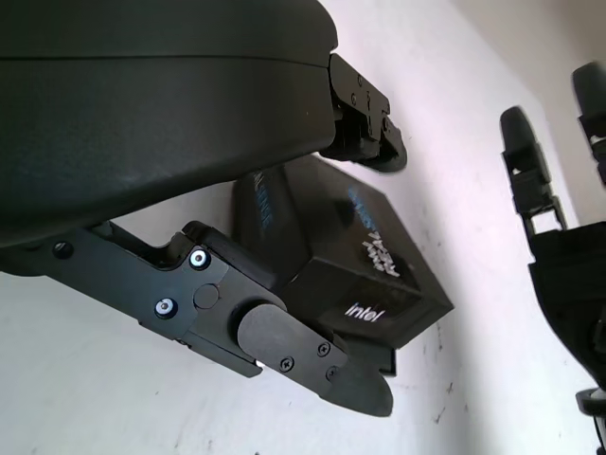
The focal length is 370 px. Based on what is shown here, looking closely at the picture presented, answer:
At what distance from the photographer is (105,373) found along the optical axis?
0.138 m

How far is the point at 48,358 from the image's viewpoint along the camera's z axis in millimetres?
128

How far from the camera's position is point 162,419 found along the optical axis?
5.70 inches

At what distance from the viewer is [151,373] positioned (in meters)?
0.147

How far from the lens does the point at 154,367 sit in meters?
0.149

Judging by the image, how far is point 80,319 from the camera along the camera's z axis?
0.452ft

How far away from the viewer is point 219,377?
16.5 cm
